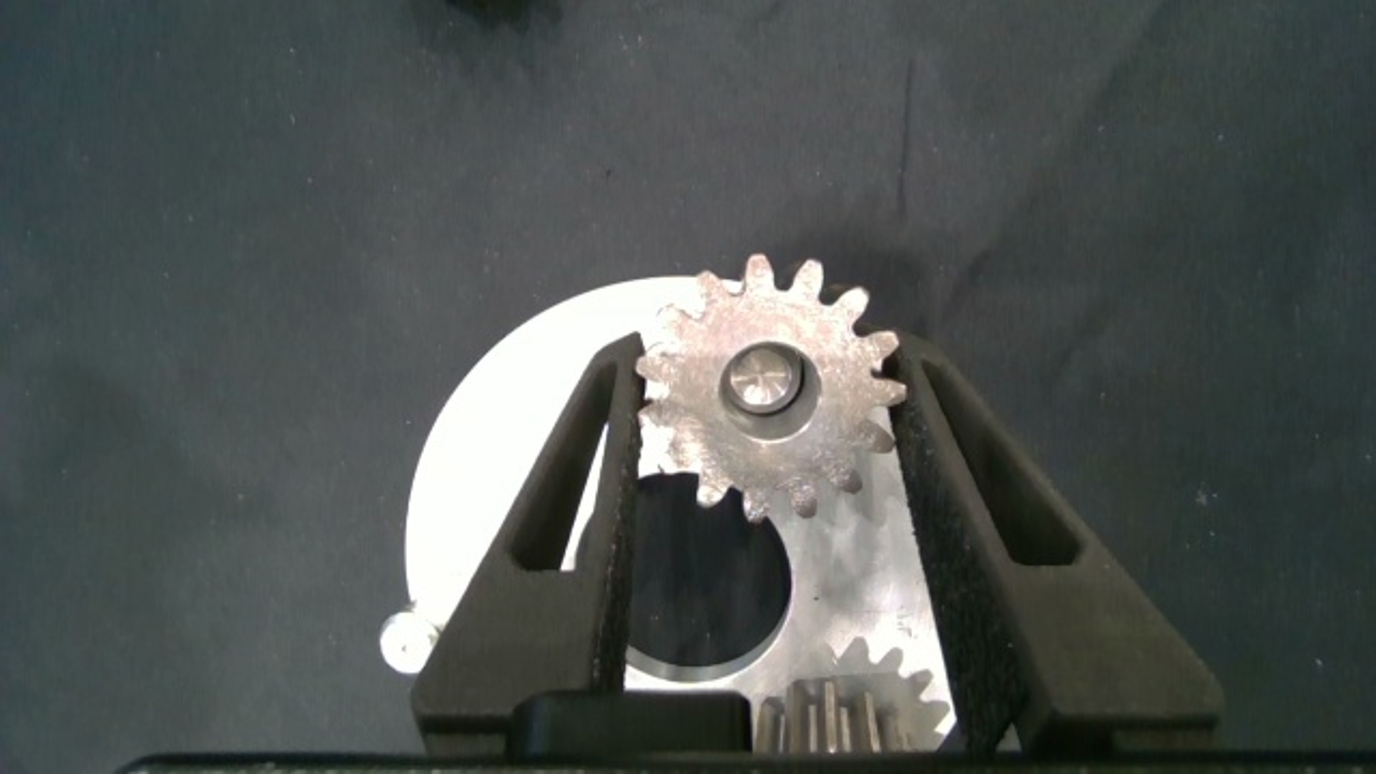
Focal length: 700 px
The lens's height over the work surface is 15.8 centimetres.
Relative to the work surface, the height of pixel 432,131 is 0.0 centimetres.
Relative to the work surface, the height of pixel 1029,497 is 6.7 centimetres.
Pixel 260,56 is 0.0 centimetres above the work surface.
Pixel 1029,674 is 9.1 centimetres above the work surface.
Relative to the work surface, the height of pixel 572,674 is 9.7 centimetres.
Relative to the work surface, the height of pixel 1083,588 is 8.2 centimetres.
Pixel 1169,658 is 8.8 centimetres above the work surface.
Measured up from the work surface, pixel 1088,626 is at 8.6 centimetres.
